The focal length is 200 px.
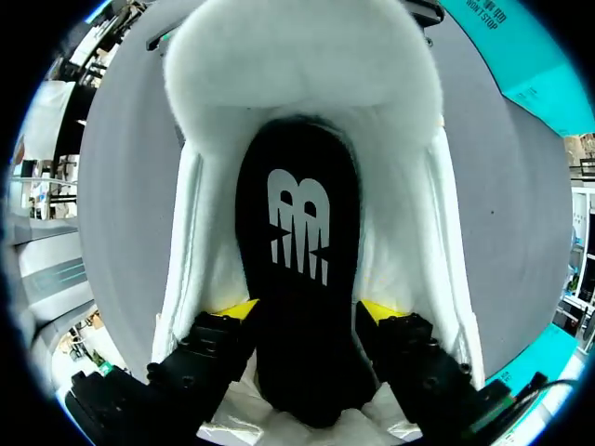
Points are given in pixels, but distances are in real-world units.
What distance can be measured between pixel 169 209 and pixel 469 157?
25.3 centimetres

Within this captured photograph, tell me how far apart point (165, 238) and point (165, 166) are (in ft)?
0.20

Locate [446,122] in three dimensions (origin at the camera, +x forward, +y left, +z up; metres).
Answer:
(0.112, -0.110, 0.087)

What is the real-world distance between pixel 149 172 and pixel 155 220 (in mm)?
46

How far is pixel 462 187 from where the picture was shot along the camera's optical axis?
0.12 metres

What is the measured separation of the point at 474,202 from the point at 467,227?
0.075ft

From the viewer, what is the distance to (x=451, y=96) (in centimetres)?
10.8

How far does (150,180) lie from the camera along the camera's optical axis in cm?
12.9

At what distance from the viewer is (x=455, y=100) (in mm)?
108

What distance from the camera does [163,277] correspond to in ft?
0.46

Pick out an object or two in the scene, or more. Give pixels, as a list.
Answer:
- black insole (297, 215)

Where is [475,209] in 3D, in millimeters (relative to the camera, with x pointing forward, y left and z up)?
(119, -137, 16)

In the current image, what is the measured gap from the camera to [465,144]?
113 mm

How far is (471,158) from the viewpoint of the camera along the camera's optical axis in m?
0.11

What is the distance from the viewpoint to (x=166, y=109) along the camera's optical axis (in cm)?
12.1
